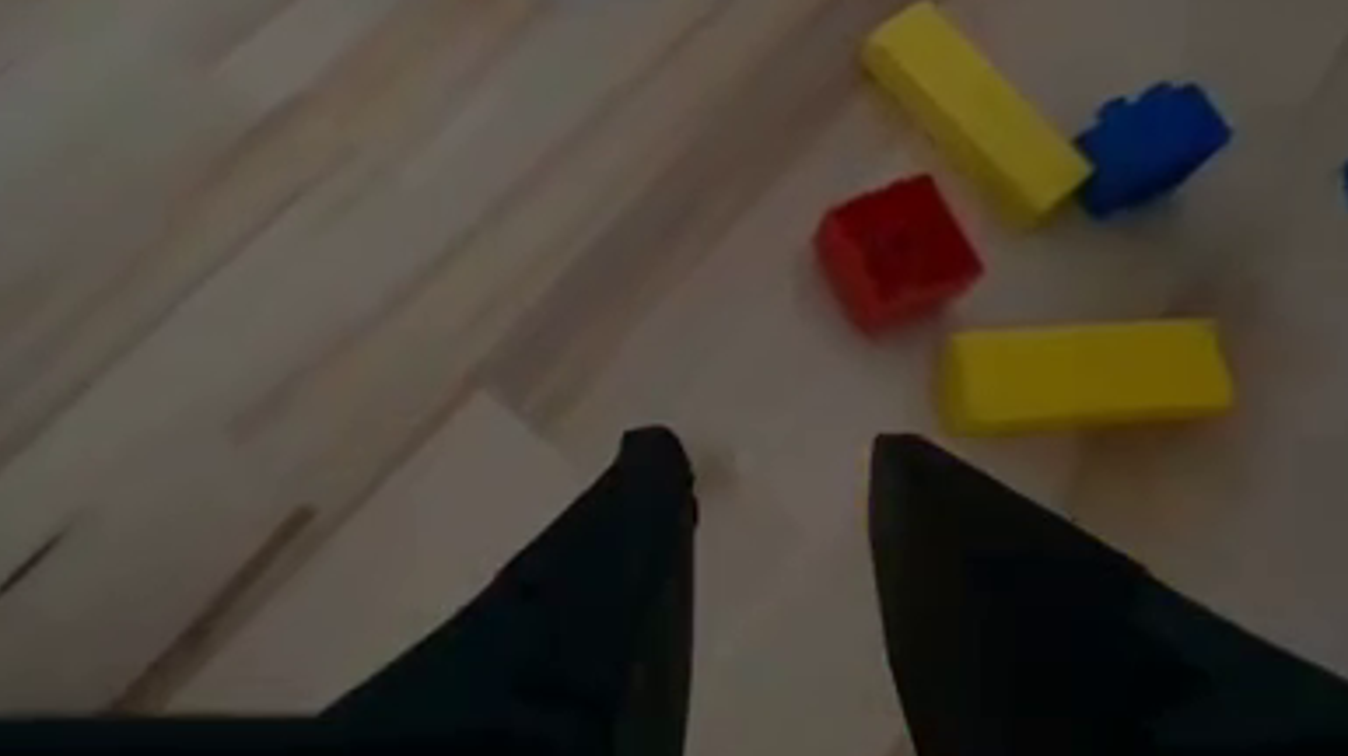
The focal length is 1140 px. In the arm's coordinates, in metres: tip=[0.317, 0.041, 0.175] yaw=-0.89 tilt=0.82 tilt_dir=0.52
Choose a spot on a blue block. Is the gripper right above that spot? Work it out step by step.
Blue block: at (1153, 145)
Going straight down, the gripper lands at: (604, 699)
Offset right in the picture: about 0.141 m
Offset up in the picture: about 0.141 m
Picture right, in the arm's axes = (cos(yaw), sin(yaw)) = (cos(-0.89), sin(-0.89)) = (0.629, -0.777)
Picture up, in the arm's axes = (-sin(yaw), cos(yaw)) = (0.777, 0.629)
Move = offset right * picture right + offset up * picture up = 0.141 * (0.629, -0.777) + 0.141 * (0.777, 0.629) = (0.198, -0.021) m
Goal = tip + move = (0.317, 0.041) + (0.198, -0.021) = (0.515, 0.020) m
Distance to move = sqrt(0.198^2 + (-0.021)^2) = 0.199 m
Lined up (within 0.02 m)? 0.199 >= 0.02, so no
